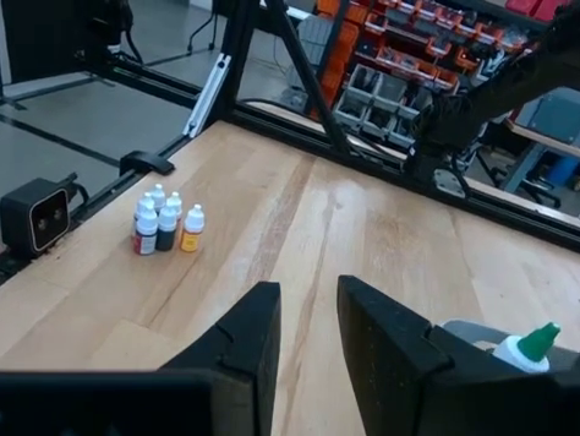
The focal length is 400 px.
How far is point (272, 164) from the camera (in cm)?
60.1
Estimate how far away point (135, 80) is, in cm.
70.0
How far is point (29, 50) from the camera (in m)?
2.359
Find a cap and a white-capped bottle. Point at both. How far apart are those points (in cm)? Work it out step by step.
Cap: at (534, 344), depth ≈ 23.7 cm
White-capped bottle: at (193, 221), depth ≈ 37.2 cm
Gap in the image plane ≈ 24.2 cm
Depth gap = 37.2 - 23.7 = 13.5 cm
Straight-line distance = √(gap in the image plane² + depth gap²) = √(24.2² + 13.5²) = 27.7 cm
